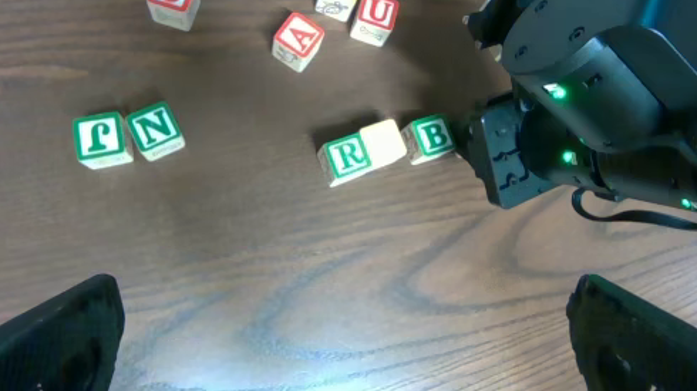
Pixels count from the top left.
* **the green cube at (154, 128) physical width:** 3.1 cm
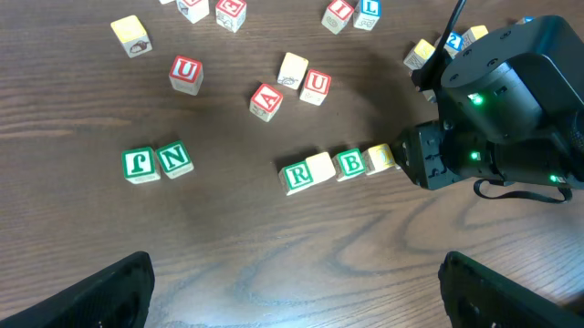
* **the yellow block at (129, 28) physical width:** 3.0 cm
